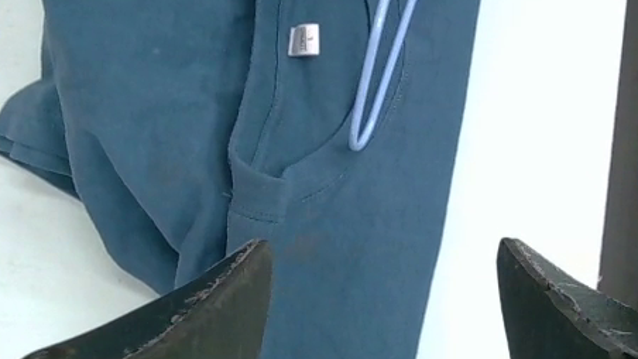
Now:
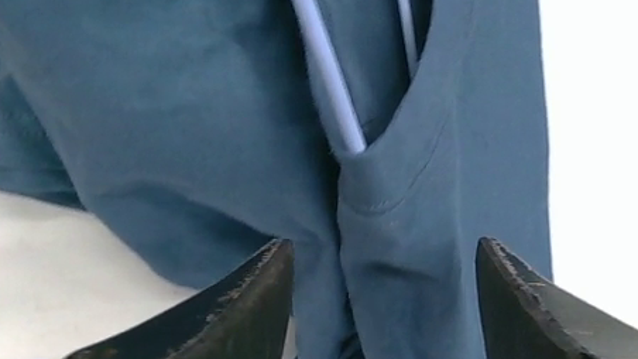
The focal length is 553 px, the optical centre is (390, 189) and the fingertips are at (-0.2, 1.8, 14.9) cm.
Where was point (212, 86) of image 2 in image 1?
[179, 129]
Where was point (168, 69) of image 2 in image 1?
[155, 109]
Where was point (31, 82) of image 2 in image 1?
[65, 91]
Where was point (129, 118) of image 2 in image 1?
[123, 133]
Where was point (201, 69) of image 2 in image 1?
[178, 116]
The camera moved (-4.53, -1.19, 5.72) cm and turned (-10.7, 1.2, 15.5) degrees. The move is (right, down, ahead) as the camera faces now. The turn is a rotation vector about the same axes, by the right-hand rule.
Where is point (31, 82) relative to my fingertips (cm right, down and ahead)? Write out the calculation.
Match in image 1: (65, 91)
Lens distortion: small, but the shift is too small to rely on once the turn is undone
Depth by eye ≈ 15.7 cm
Right of the camera = (x - centre x) * depth / focal length = (31 - 390) * 15.7 / 553 = -10.2 cm
Down from the camera = (y - centre y) * depth / focal length = (82 - 189) * 15.7 / 553 = -3.0 cm
From the fingertips = (right, down, depth) - fingertips = (-10.2, -3.0, 15.7) - (-0.2, 1.8, 14.9) = (-10.0, -4.8, 0.8) cm
Is that point where the fingertips would close? no
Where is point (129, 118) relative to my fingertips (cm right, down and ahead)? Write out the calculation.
Match in image 1: (123, 133)
Lens distortion: small
With the camera's turn undone = (123, 133) rotated by (10.7, -1.2, -15.5) degrees = (82, 105)
Parallax in x = 82 - 129 = -47 px
Pixels from centre = 82 - 390 = -308 px
Depth = (focal length * move right - pixels from centre * move ahead) / parallax = (553 * (-4.53) - (-308) * 5.72) / (-47) = (-2505.09 - (-1761.76)) / (-47) = -743.33 / (-47) = 15.8 cm
Right of the camera = (x - centre x) * depth / focal length = (129 - 390) * 15.8 / 553 = -7.5 cm
Down from the camera = (y - centre y) * depth / focal length = (118 - 189) * 15.8 / 553 = -2.0 cm
From the fingertips = (right, down, depth) - fingertips = (-7.5, -2.0, 15.8) - (-0.2, 1.8, 14.9) = (-7.3, -3.8, 0.9) cm
Is that point where the fingertips would close? no
